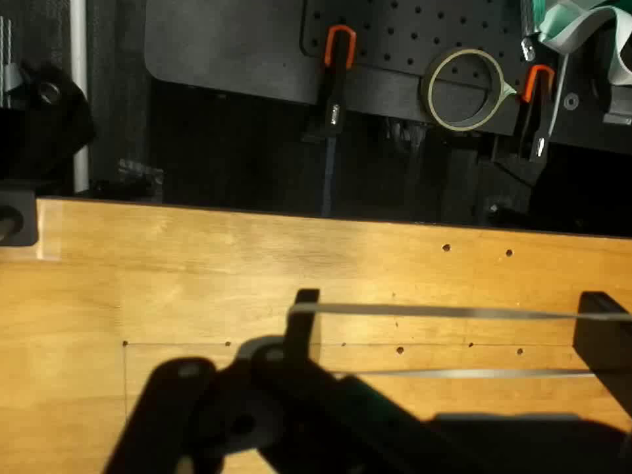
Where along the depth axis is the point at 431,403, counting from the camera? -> about 58.8 cm
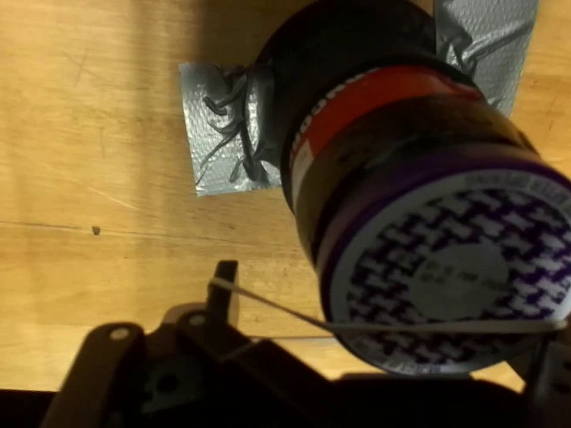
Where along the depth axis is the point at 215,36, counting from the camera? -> about 19.6 cm
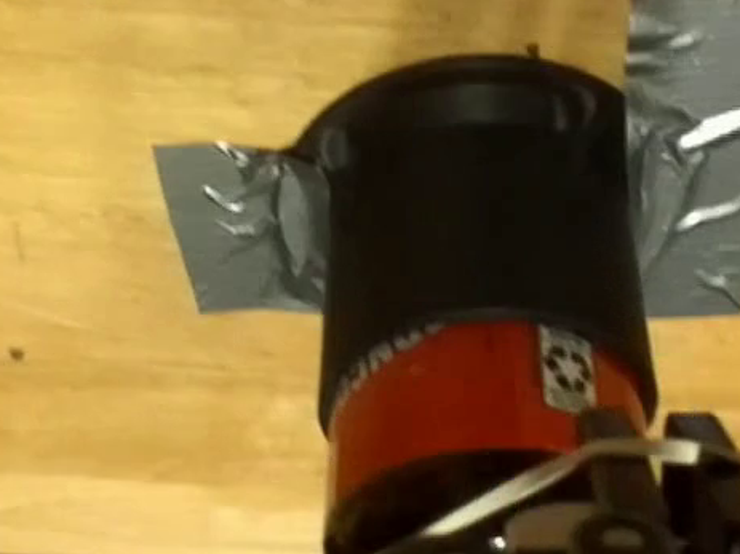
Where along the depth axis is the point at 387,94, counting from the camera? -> about 27.6 cm
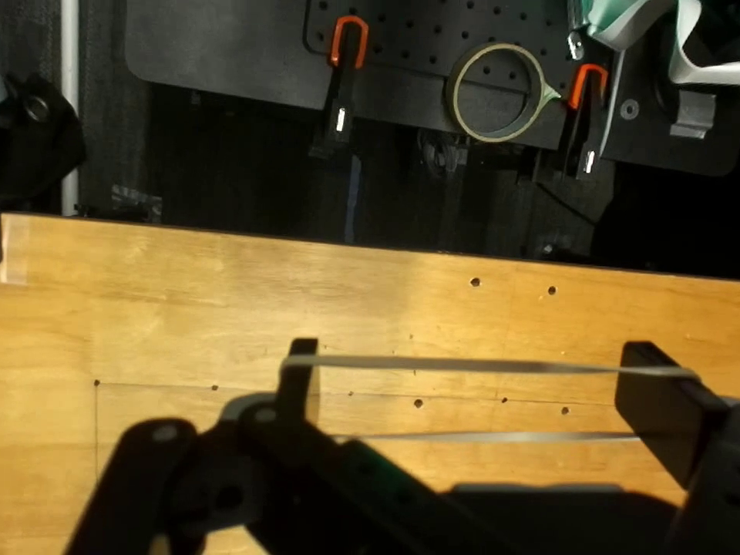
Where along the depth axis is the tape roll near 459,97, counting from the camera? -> about 52.6 cm
